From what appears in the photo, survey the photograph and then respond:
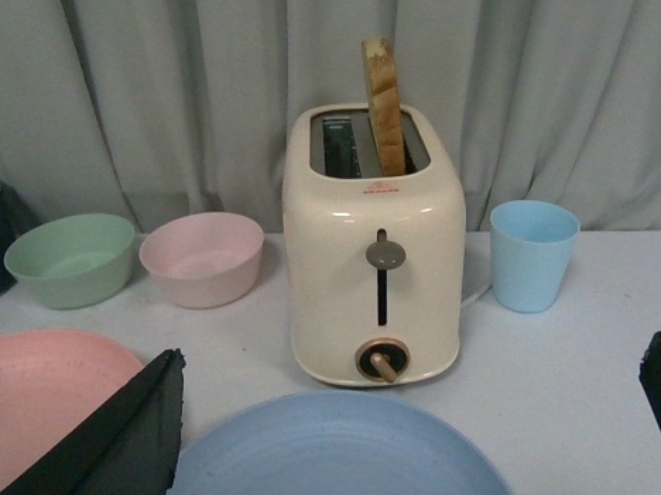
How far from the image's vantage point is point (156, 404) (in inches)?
3.56

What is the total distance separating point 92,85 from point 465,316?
41.8 cm

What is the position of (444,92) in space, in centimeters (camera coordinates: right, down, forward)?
(10.5, -14.3, 51.1)

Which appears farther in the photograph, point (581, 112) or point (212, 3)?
point (581, 112)

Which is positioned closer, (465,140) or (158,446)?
(158,446)

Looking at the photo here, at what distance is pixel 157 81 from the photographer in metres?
0.51

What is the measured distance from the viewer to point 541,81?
496 millimetres

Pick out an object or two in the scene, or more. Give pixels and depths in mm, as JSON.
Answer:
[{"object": "light blue cup", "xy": [531, 254], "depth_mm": 463}, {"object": "blue plate", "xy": [338, 481], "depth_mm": 363}]

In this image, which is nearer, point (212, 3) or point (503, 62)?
point (212, 3)

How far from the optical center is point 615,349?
0.46m

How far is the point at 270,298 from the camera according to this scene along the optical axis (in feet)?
1.76

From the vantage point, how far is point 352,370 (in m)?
0.41

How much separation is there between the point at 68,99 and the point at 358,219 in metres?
0.35

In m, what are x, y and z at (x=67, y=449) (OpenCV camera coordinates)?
(-0.036, 0.028, 0.078)

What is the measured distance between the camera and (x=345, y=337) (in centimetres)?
39.5

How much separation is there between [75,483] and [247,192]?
52.5 centimetres

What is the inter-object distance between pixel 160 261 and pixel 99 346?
0.424 ft

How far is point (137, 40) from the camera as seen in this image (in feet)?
1.61
